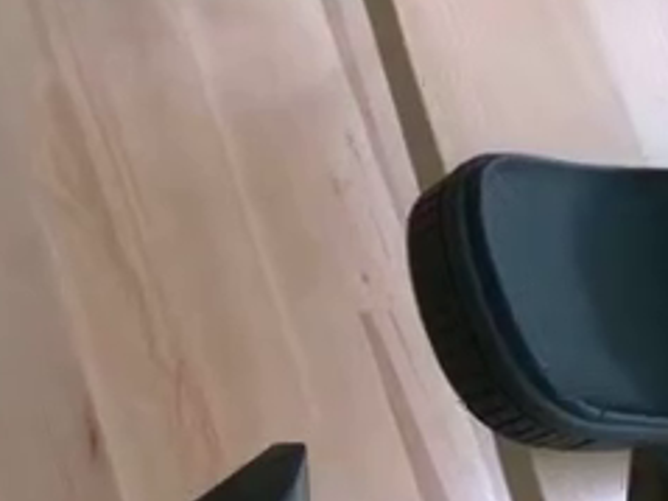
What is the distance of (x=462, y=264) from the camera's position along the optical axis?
211 mm

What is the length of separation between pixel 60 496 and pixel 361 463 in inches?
5.21

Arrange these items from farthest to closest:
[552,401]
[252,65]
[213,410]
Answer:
[252,65] → [213,410] → [552,401]

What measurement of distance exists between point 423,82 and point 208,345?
152mm

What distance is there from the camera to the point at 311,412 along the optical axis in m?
0.386

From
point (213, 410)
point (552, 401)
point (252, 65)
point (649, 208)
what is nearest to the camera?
point (552, 401)

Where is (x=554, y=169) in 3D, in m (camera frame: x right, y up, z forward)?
(0.060, 0.022, 0.244)

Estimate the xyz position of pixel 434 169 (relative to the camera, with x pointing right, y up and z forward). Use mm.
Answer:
(30, 24, 269)

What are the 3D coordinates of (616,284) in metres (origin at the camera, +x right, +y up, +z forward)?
(0.076, -0.009, 0.238)

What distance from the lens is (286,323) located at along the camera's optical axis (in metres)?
0.399

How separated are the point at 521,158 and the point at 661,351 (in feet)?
0.213

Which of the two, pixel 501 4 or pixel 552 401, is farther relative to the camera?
pixel 501 4

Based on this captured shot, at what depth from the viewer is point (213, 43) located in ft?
1.439

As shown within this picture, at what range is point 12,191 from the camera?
35.1 cm

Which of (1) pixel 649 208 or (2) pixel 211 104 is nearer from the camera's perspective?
(1) pixel 649 208

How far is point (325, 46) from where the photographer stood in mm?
483

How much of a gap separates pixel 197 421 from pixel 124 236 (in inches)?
3.13

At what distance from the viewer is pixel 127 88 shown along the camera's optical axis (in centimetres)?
40.0

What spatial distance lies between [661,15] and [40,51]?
257mm

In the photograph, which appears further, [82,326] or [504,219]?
[82,326]

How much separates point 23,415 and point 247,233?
0.129 metres

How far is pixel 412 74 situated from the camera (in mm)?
276

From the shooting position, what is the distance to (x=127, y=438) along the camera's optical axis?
1.104 ft
